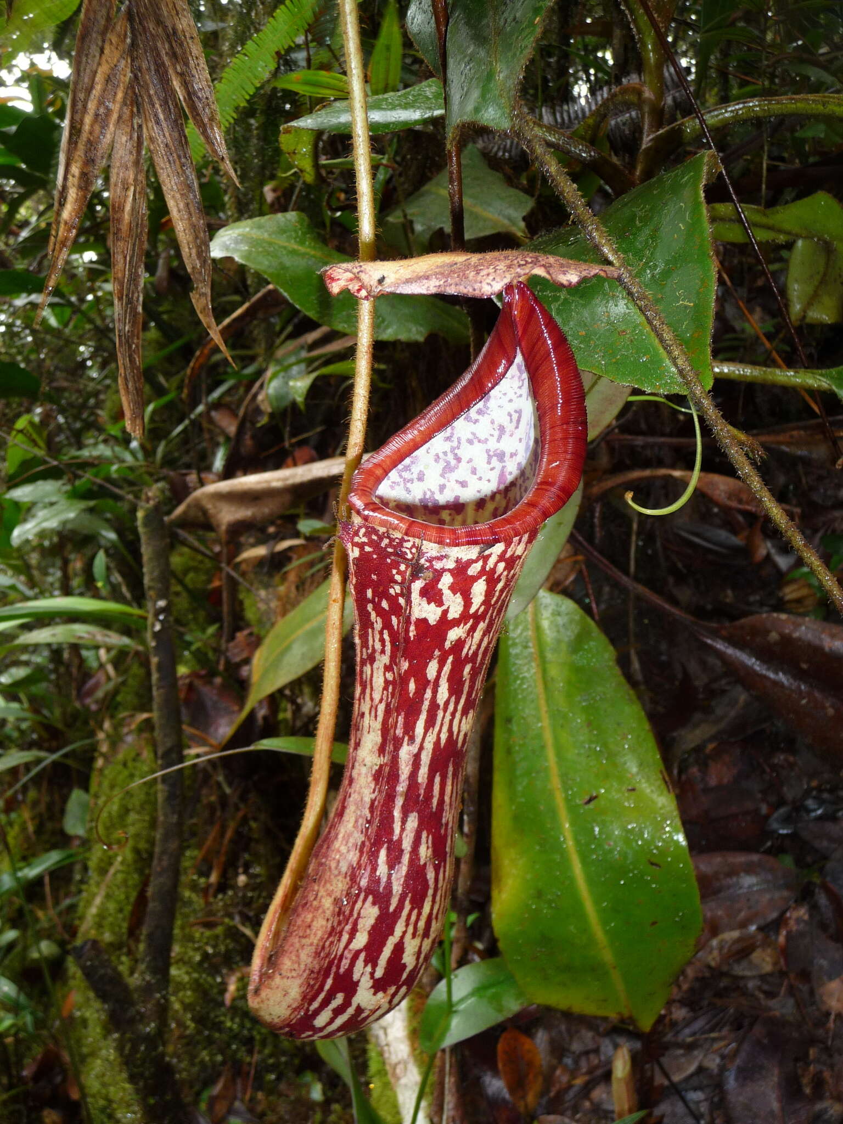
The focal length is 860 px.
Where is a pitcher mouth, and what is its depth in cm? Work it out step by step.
Location: (485, 440)
Edges: (407, 535), (567, 342)
Span in the image = √((567 − 407)² + (535 − 342)²) = 251 px
Physical span ≈ 7.1 cm
Depth = focal length × physical span ÷ span in the image = 860 × 7.1 ÷ 251 = 24.3 cm
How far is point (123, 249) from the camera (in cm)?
24.9
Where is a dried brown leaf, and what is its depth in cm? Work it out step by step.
Location: (129, 258)
Edges: (129, 82), (136, 436)
Span in the image = √((136 − 129)² + (436 − 82)²) = 354 px
Physical span ≈ 10.3 cm
Depth = focal length × physical span ÷ span in the image = 860 × 10.3 ÷ 354 = 25.0 cm
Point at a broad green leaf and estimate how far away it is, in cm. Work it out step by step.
Location: (583, 826)
Edges: (543, 590), (614, 1015)
Span in the image = √((614 − 543)² + (1015 − 590)²) = 431 px
Physical span ≈ 13.7 cm
Depth = focal length × physical span ÷ span in the image = 860 × 13.7 ÷ 431 = 27.3 cm
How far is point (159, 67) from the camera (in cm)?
24.3
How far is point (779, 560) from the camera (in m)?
0.418
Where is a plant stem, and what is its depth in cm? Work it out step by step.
Location: (168, 758)
Edges: (158, 497), (163, 1027)
Span in the image = √((163 − 158)² + (1027 − 497)²) = 530 px
Physical span ≈ 20.6 cm
Depth = focal length × physical span ÷ span in the image = 860 × 20.6 ÷ 530 = 33.4 cm
